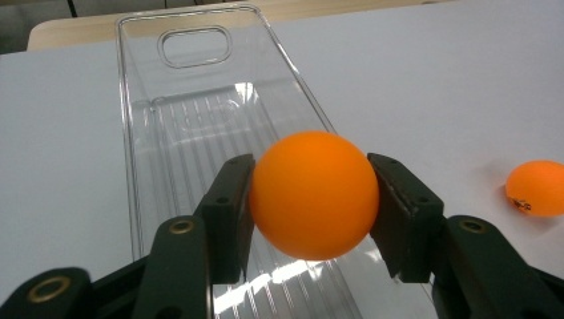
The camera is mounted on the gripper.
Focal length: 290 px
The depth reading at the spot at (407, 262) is 6.6 cm.
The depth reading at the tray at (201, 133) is 23.6 cm.
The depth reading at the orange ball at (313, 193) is 6.9 cm.
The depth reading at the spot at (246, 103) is 26.1 cm.
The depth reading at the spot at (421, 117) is 26.9 cm.
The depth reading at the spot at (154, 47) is 22.0 cm.
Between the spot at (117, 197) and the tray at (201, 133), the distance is 7.7 cm.
